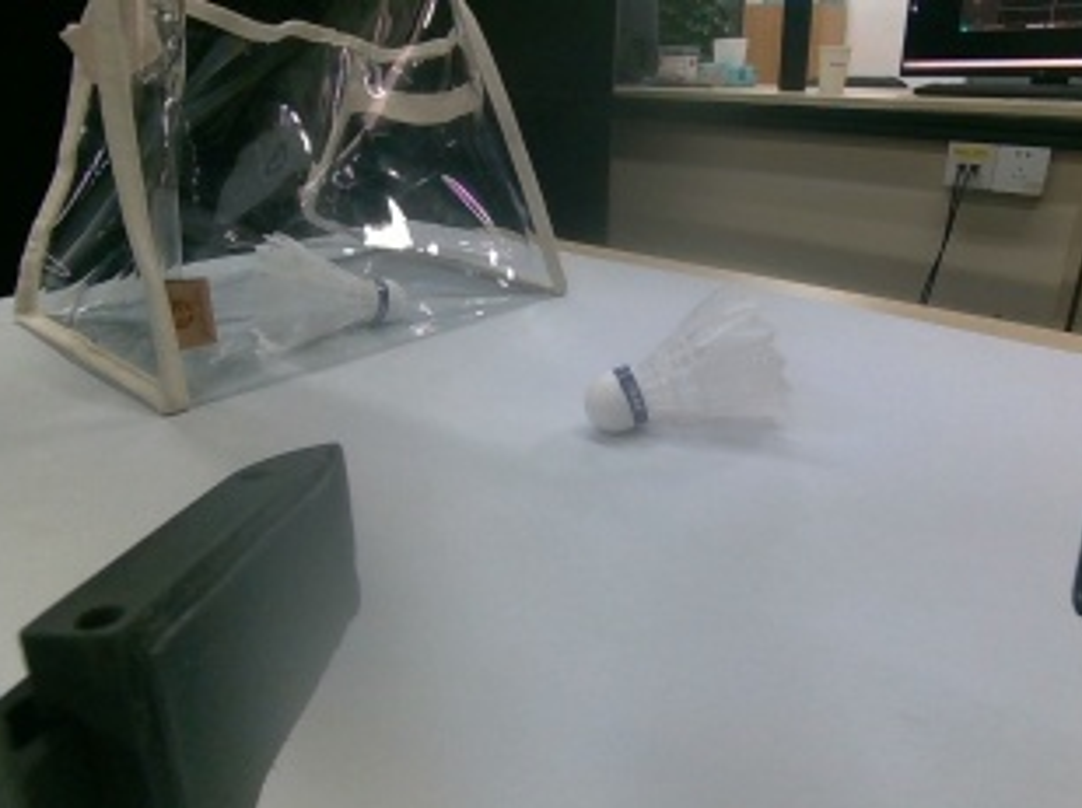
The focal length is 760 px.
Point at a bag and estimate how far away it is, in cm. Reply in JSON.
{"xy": [295, 218], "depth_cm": 38.7}
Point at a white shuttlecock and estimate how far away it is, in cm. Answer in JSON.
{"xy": [705, 376], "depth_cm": 30.9}
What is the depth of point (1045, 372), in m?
0.384
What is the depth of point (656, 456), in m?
0.303
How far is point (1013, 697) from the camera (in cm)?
18.9
